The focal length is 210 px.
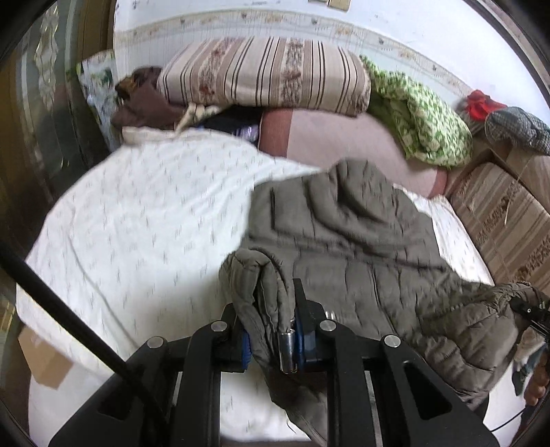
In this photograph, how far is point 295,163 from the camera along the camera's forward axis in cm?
68.2

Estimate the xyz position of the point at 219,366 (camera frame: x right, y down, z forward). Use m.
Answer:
(-0.019, 0.049, 0.063)

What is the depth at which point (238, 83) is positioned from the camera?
56.1 cm

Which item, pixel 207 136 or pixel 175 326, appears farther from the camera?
pixel 207 136

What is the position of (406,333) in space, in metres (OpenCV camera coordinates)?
(0.218, 0.169, 0.267)

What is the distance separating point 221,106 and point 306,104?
30.3 cm

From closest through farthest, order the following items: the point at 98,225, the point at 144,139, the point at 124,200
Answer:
the point at 98,225 → the point at 124,200 → the point at 144,139

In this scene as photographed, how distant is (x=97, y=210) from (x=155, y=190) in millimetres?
170

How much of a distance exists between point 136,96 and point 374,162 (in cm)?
91.9

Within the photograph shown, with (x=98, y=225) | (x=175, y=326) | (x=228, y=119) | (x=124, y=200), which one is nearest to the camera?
(x=175, y=326)

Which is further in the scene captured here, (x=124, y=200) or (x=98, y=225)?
(x=124, y=200)

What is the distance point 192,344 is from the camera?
6.3 centimetres

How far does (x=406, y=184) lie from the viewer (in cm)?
69.5

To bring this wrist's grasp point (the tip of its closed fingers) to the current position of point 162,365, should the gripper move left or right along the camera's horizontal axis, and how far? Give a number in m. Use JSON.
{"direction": "left", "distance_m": 0.037}

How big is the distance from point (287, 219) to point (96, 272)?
383mm

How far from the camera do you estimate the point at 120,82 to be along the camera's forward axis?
1.789 ft

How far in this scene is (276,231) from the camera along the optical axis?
389 millimetres

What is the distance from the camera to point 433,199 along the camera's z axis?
0.707m

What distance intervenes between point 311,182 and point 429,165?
60.3cm

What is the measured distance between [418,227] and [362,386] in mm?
433

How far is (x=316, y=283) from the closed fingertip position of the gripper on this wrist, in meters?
0.215

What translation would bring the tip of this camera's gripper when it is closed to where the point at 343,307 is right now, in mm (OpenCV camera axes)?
(109, 85, 172)

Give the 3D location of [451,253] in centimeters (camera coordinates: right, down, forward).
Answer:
(54.5, 7.1, 48.0)

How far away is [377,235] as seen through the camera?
13.40 inches

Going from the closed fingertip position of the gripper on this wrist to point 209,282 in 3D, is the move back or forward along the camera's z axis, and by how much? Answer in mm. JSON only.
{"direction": "forward", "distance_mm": 202}

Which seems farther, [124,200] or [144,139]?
[144,139]

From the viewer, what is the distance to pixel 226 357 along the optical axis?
0.063 metres
